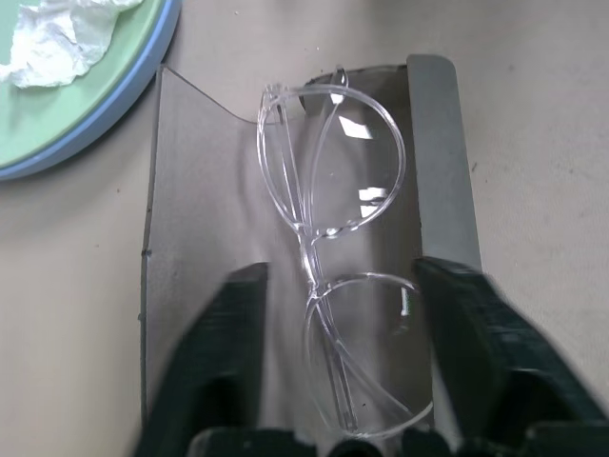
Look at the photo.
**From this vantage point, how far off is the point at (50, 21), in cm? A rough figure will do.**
18 cm.

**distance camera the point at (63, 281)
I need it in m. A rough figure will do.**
0.17 m.

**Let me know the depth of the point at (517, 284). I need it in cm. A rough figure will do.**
13 cm.

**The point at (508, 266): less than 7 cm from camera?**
No.

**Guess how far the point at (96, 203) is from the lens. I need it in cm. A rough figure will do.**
17 cm.

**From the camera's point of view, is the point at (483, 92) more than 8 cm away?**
Yes.

